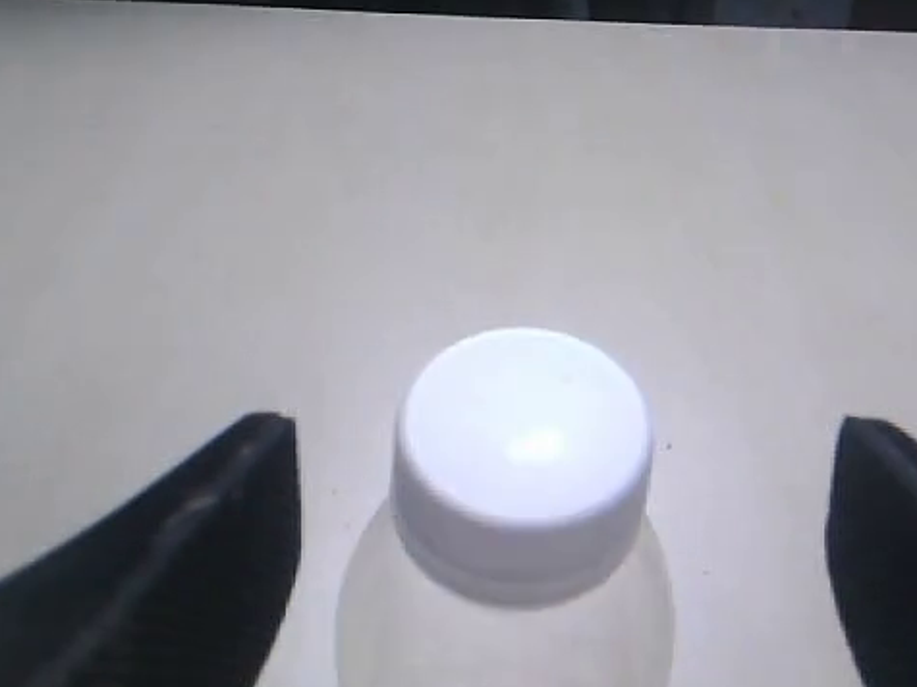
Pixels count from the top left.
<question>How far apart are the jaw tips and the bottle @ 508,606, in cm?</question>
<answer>2.4 centimetres.</answer>
